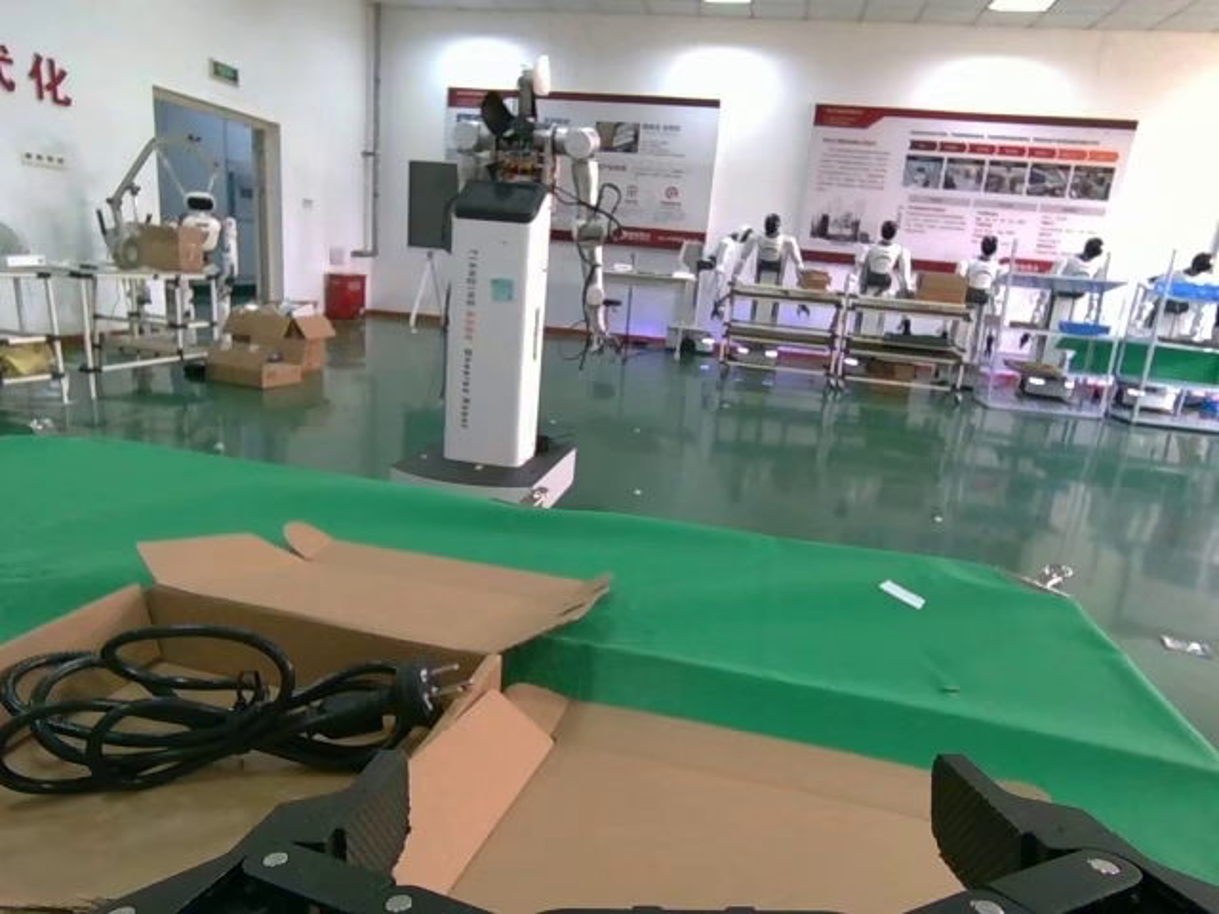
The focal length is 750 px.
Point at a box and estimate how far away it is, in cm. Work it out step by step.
Location: (938, 286)
Edge pixels: (918, 284), (967, 291)
Span in pixels = sqrt((967 - 918)**2 + (291 - 284)**2) = 49 px
True span ~ 35.7 cm
Distance from the camera = focal length * true span / span in pixels = 750 * 35.7 / 49 = 546.4 cm
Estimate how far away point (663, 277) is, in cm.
625.0
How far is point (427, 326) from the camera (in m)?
6.833
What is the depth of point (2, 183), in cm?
428.6
